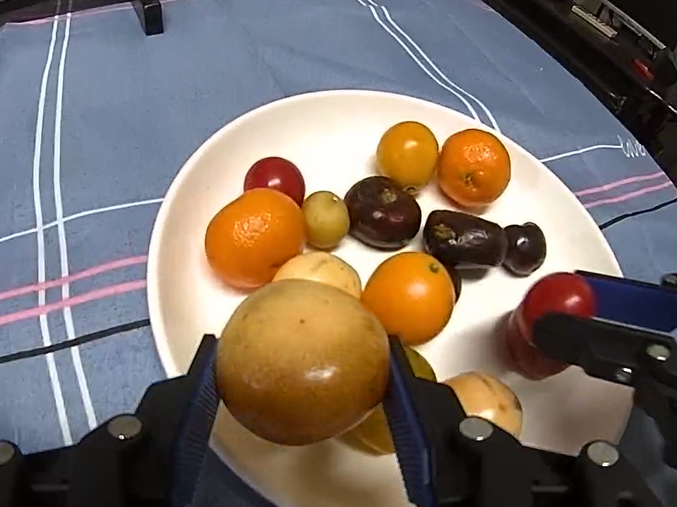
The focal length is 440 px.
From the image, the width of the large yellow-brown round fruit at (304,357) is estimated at 43 millimeters.
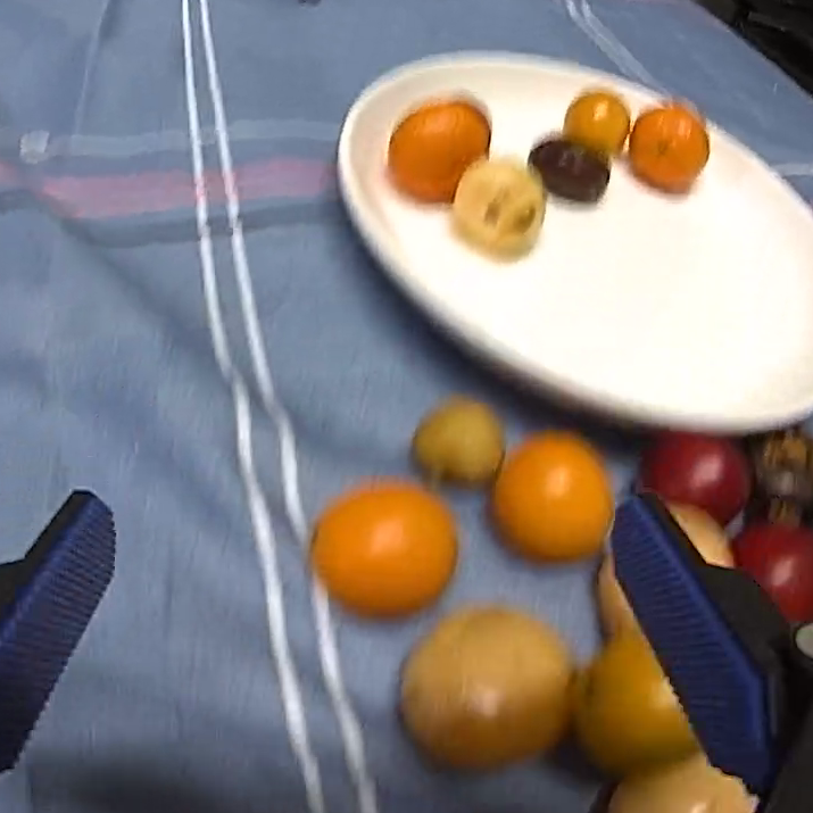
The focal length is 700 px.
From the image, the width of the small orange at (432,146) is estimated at 35 millimeters.
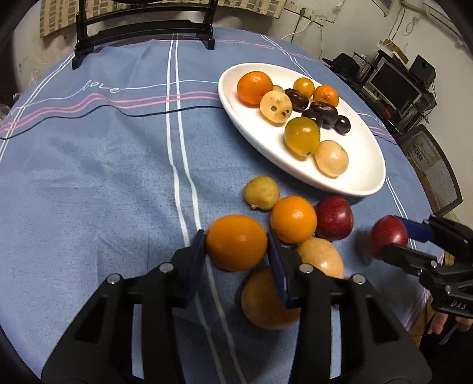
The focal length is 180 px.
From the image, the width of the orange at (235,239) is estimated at 37 millimeters.
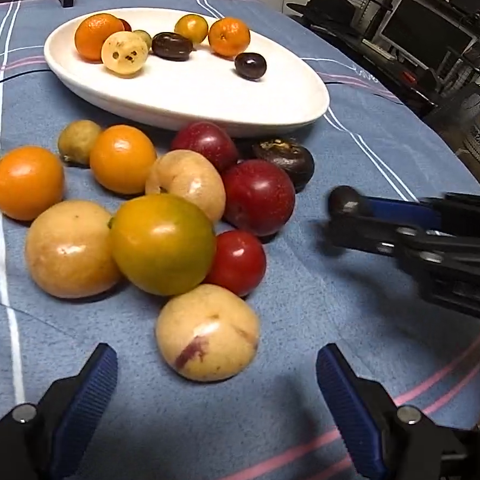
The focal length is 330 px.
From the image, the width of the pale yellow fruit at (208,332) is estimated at 39 millimeters.
